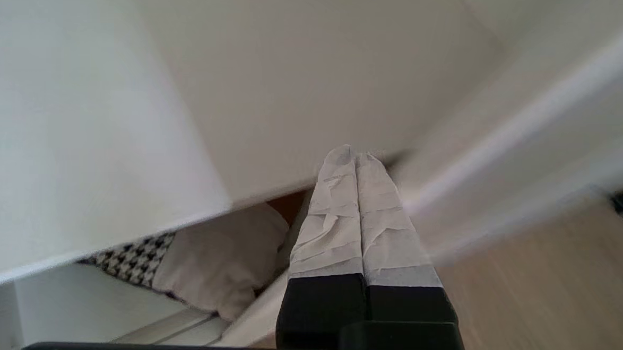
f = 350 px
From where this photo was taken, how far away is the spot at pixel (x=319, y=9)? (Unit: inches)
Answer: 18.1 in
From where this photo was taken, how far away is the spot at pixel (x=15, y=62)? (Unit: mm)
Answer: 308 mm
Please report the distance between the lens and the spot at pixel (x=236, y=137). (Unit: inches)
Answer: 13.2 in
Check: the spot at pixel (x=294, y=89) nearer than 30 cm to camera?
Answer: no
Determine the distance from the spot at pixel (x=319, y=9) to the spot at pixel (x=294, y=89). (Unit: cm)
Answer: 14.6 cm
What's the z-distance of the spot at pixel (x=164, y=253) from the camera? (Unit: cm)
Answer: 59.4 cm
